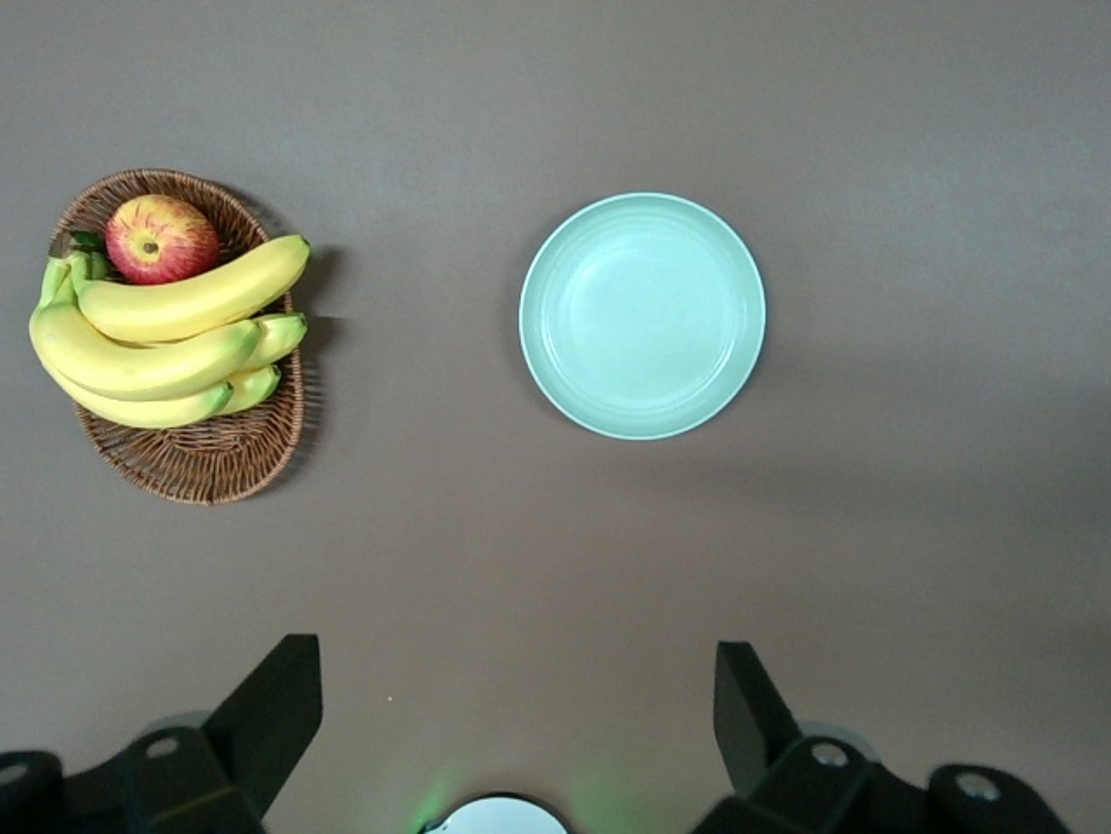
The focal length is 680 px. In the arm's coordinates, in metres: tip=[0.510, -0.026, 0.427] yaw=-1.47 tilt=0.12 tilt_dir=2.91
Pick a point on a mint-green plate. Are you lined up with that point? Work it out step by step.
Mint-green plate: pixel (643, 296)
Going straight down, the gripper lands at: (567, 399)
Offset right in the picture ≈ 0.065 m
Offset up in the picture ≈ 0.085 m
Picture right, in the arm's axes = (cos(yaw), sin(yaw)) = (cos(-1.47), sin(-1.47)) = (0.101, -0.995)
Picture up, in the arm's axes = (-sin(yaw), cos(yaw)) = (0.995, 0.101)
Move = offset right × picture right + offset up × picture up = 0.065 × (0.101, -0.995) + 0.085 × (0.995, 0.101) = (0.091, -0.056) m
Target = tip + move = (0.510, -0.026) + (0.091, -0.056) = (0.601, -0.082) m
Distance to move = √(0.091² + (-0.056)²) = 0.107 m
Lined up (within 0.02 m)? 0.107 ≥ 0.02, so no
